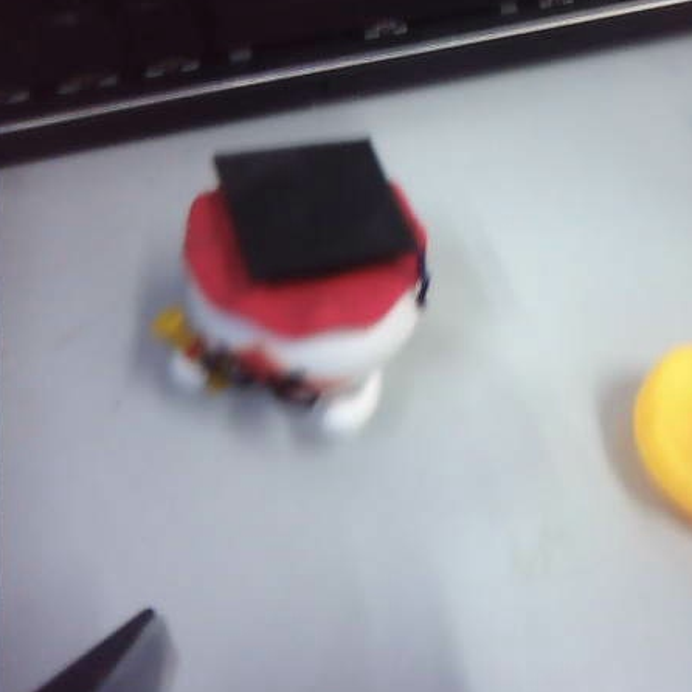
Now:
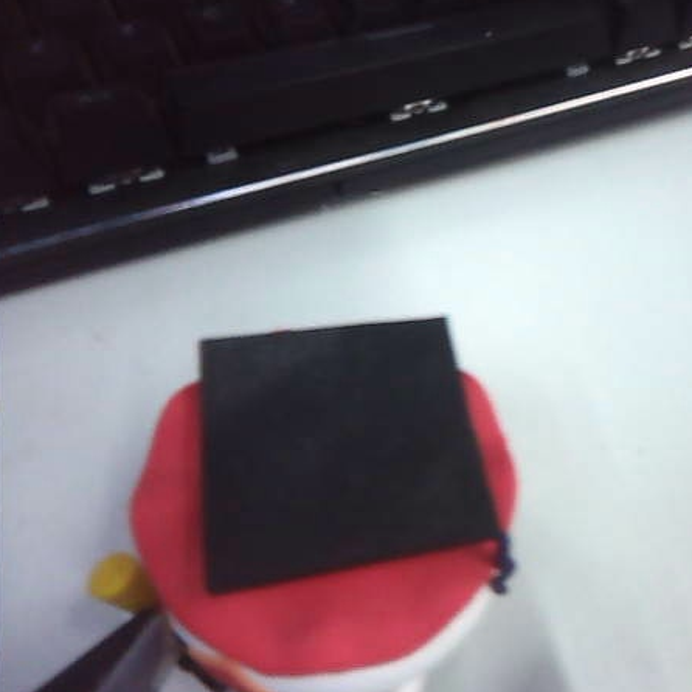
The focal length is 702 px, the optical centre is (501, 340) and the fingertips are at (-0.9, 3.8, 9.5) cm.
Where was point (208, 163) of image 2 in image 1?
[230, 61]
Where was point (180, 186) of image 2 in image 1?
[210, 74]
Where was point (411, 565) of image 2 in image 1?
[368, 276]
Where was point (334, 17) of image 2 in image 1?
out of view
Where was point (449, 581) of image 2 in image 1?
[391, 285]
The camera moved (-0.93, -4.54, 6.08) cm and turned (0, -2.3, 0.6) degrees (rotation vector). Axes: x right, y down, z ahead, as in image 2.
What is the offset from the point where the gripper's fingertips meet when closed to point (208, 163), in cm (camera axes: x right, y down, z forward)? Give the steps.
Match in image 1: (230, 61)
Lens distortion: small
Corrected for the turn = (230, 61) rotated by (0, 2.3, -0.6) degrees = (259, 68)
Disparity in y = 68 - 163 = -95 px
Pixels from centre = 68 - 340 = -272 px
Depth = (focal length · move down - pixels from centre · move ahead) / disparity = (702 · (-4.54) - (-272) · 6.08) / (-95) = (-3187.08 - (-1653.76)) / (-95) = -1533.32 / (-95) = 16.1 cm
Right of the camera = (x - centre x) · depth / focal length = (208 - 501) · 16.1 / 702 = -6.7 cm
Down from the camera = (y - centre y) · depth / focal length = (163 - 340) · 16.1 / 702 = -4.1 cm
Offset = (right, down, depth) - fingertips = (-6.7, -4.1, 16.1) - (-0.9, 3.8, 9.5) = (-5.8, -7.9, 6.6) cm
Between the fingers? no
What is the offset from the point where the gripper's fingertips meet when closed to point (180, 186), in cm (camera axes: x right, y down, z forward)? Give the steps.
Match in image 1: (210, 74)
Lens distortion: small
Corrected for the turn = (210, 74) rotated by (0, 2.3, -0.6) degrees = (240, 81)
Disparity in y = 81 - 186 = -105 px
Pixels from centre = 81 - 340 = -259 px
Depth = (focal length · move down - pixels from centre · move ahead) / disparity = (702 · (-4.54) - (-259) · 6.08) / (-105) = (-3187.08 - (-1574.72)) / (-105) = -1612.36 / (-105) = 15.4 cm
Right of the camera = (x - centre x) · depth / focal length = (180 - 501) · 15.4 / 702 = -7.0 cm
Down from the camera = (y - centre y) · depth / focal length = (186 - 340) · 15.4 / 702 = -3.4 cm
Offset = (right, down, depth) - fingertips = (-7.0, -3.4, 15.4) - (-0.9, 3.8, 9.5) = (-6.1, -7.2, 5.9) cm
Between the fingers? no
